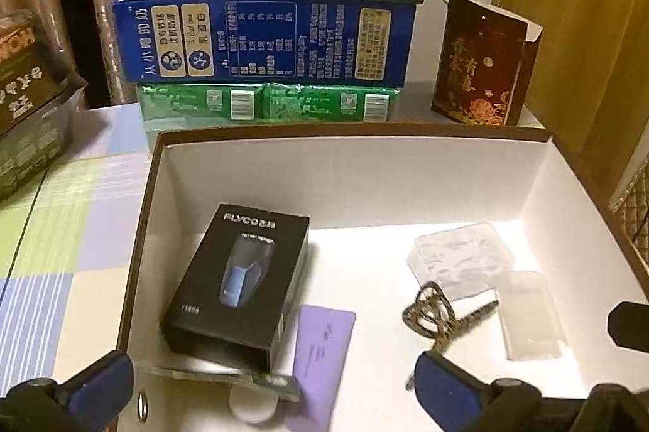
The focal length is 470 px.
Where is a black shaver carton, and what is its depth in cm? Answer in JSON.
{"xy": [237, 286], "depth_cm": 34.4}
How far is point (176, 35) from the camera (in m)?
0.41
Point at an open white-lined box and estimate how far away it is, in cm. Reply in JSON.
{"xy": [347, 142], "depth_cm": 36.8}
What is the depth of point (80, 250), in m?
0.43
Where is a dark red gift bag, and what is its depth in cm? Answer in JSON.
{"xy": [482, 60], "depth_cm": 47.5}
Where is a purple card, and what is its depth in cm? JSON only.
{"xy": [321, 361], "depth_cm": 32.8}
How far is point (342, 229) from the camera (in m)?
0.44
